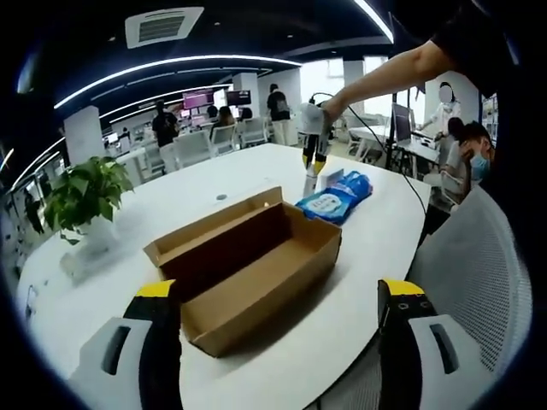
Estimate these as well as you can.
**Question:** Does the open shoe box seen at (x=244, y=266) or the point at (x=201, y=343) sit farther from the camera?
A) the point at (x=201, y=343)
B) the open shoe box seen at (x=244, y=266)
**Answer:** B)

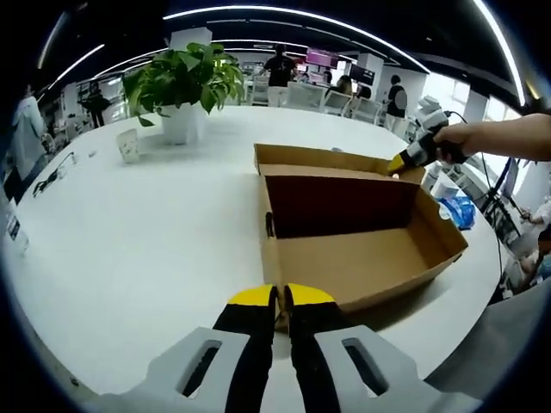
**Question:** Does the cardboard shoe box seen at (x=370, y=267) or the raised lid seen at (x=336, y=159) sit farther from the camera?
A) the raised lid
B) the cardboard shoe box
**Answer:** A)

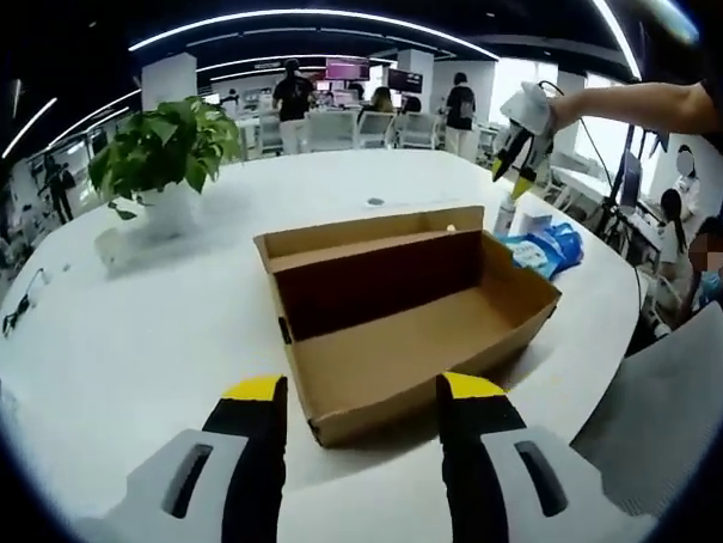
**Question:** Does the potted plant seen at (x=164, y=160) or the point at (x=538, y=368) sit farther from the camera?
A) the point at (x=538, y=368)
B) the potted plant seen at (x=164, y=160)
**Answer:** B)

